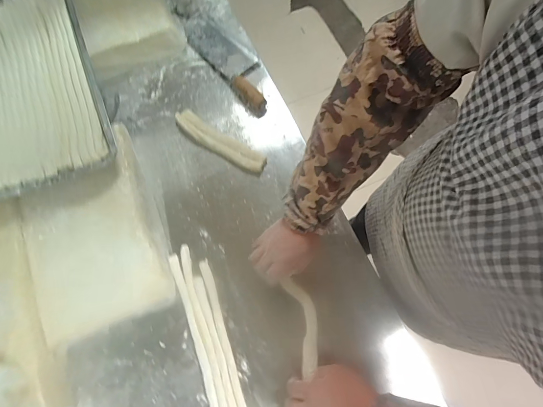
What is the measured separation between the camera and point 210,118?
670 millimetres

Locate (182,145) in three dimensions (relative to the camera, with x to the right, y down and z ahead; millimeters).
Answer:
(-197, -128, 649)

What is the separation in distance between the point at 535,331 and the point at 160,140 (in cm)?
66.0

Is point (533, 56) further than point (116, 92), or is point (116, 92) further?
point (116, 92)

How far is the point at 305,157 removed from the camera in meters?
0.45

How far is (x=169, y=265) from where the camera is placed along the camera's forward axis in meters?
0.55

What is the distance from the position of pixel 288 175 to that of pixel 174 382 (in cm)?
43.2

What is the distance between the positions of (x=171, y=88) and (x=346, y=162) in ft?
1.63

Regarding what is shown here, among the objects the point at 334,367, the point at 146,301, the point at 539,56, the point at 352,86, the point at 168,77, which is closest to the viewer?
the point at 539,56

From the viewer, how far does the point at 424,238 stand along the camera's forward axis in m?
0.33

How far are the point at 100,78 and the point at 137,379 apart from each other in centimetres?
63.2

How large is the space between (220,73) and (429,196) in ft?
1.85

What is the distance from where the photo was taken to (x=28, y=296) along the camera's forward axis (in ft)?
1.58

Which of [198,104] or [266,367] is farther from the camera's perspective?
[198,104]

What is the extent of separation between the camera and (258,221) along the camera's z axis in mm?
594

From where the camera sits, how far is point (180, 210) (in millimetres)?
600

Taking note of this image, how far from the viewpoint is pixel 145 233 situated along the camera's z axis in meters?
0.53

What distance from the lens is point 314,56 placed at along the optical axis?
1.81 metres

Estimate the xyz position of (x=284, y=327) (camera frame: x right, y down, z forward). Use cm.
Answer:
(2.4, 22.5, 53.1)

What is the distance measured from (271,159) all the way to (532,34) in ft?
1.53

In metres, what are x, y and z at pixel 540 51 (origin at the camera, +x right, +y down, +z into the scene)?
(0.168, -0.095, 0.183)

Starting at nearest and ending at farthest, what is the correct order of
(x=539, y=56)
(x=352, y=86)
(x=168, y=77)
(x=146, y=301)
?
(x=539, y=56) < (x=352, y=86) < (x=146, y=301) < (x=168, y=77)

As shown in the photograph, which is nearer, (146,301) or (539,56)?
(539,56)
